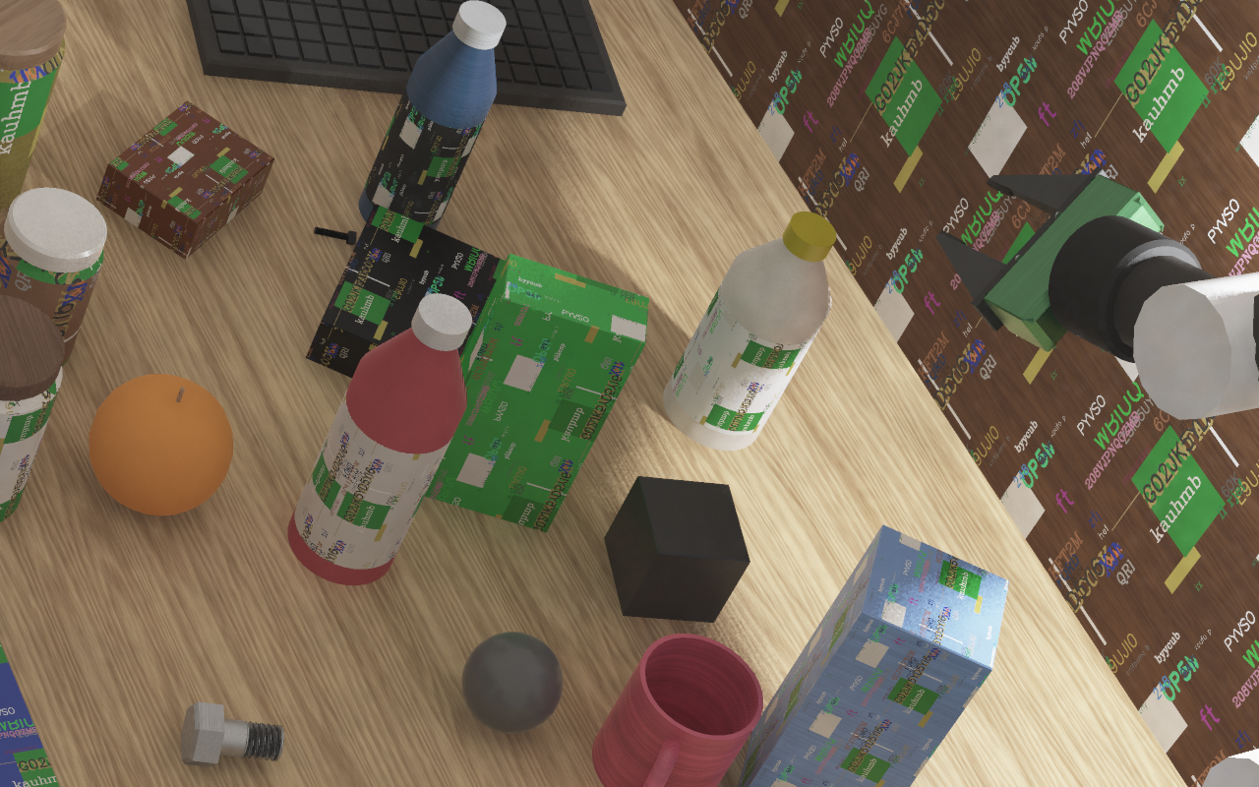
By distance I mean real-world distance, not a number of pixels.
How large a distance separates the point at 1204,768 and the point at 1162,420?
213 mm

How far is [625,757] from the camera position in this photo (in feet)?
5.632

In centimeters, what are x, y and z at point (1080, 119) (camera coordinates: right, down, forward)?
(27.9, -16.9, 192.0)

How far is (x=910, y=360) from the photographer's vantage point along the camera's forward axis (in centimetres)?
208.5

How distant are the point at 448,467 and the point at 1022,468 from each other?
40.2 cm

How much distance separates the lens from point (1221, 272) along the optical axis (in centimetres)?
183.3

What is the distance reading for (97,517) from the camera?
1738mm

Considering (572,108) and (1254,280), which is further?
(572,108)

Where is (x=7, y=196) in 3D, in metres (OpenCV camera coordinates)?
(-0.372, -0.118, 1.861)

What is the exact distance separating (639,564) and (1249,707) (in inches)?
14.80

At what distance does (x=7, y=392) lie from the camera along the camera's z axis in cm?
161.9

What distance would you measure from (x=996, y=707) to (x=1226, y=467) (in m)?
0.202

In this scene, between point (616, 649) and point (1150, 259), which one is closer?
point (1150, 259)

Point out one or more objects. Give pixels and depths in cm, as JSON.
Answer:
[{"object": "bolt", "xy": [226, 737], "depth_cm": 163.6}, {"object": "cube", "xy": [676, 549], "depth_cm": 180.0}]

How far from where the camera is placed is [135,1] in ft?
6.732

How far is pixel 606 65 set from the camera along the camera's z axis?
85.24 inches

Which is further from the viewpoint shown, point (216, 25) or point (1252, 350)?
point (216, 25)

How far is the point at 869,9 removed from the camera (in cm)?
208.1
